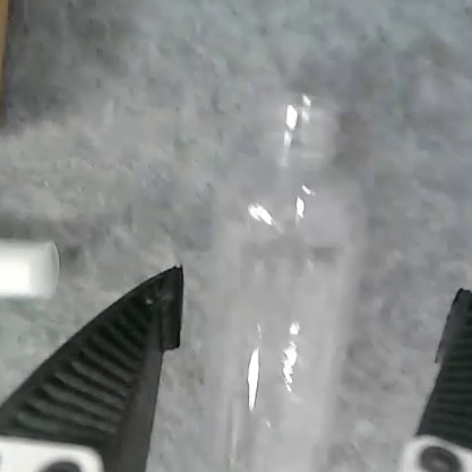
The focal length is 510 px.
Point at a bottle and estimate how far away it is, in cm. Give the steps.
Pixel: (291, 219)
Edge pixels: (214, 282), (354, 292)
Size in the image = sqrt((354 - 214)^2 + (292 - 282)^2) = 140 px
Physical size: about 5.0 cm
Depth = focal length * physical size / size in the image = 510 * 5.0 / 140 = 18.2 cm
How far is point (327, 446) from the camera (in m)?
0.208
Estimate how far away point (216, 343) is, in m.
0.188
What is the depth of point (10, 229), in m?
0.169
